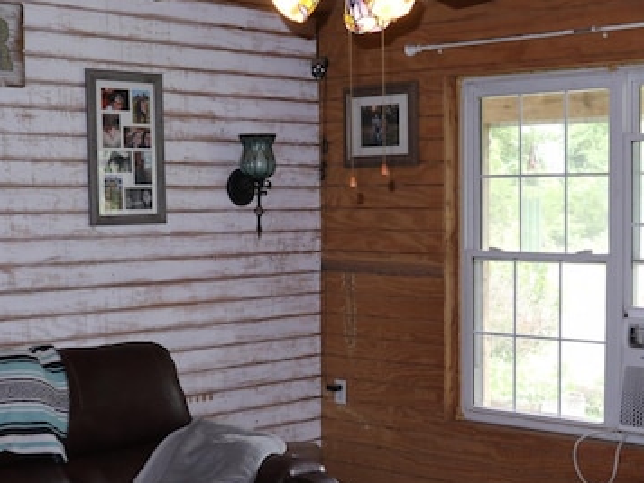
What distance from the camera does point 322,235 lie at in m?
5.97

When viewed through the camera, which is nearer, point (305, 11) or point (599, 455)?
point (305, 11)

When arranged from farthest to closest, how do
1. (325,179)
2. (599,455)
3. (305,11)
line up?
(325,179), (599,455), (305,11)

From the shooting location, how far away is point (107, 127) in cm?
514

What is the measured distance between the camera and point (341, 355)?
588 centimetres

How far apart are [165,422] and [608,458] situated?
5.77 ft

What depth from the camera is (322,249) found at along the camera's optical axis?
19.6ft

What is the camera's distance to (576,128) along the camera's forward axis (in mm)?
5007

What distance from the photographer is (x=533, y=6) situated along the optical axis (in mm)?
5050

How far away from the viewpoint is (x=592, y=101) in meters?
4.96

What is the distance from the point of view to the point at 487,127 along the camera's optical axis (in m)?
5.35

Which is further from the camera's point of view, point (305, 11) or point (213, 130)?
point (213, 130)

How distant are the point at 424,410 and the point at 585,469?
0.85 metres

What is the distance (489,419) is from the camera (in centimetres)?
531

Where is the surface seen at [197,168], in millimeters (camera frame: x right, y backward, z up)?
(-543, -5493, 319)

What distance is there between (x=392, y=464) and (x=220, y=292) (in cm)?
111

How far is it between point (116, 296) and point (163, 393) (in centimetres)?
62

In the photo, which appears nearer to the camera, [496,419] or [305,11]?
[305,11]

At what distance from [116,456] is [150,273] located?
3.22 ft

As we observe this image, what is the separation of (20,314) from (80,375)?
503mm

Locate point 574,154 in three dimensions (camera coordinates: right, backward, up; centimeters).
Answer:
(103, -501, 36)

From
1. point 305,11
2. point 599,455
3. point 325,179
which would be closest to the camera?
point 305,11

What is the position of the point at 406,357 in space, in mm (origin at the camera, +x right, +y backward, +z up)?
(383, -5573, -527)
